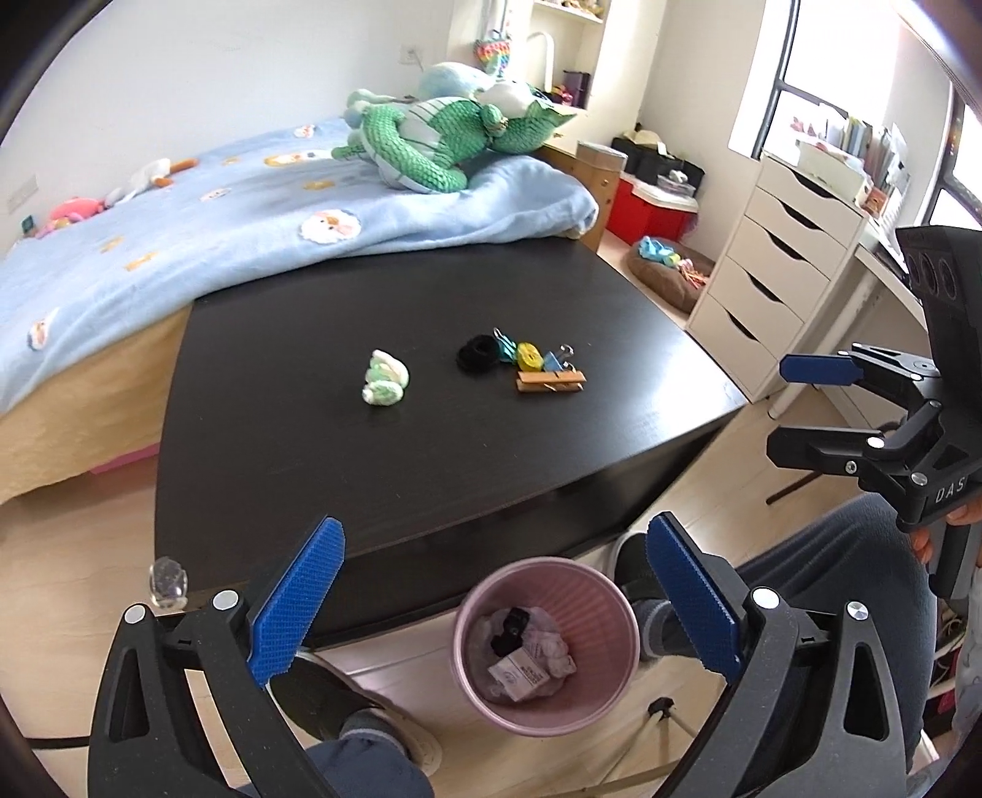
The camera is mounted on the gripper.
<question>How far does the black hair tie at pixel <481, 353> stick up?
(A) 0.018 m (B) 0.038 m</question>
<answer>A</answer>
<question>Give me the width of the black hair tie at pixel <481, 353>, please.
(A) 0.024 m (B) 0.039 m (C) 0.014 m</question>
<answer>B</answer>
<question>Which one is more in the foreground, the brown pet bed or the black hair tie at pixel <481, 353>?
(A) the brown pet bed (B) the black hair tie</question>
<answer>B</answer>
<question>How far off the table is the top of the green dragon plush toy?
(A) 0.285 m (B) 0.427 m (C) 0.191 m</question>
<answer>C</answer>
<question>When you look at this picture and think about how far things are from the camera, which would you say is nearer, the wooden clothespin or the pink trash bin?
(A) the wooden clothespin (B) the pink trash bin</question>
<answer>A</answer>
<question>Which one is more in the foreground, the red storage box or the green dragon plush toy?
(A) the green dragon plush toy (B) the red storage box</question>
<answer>A</answer>
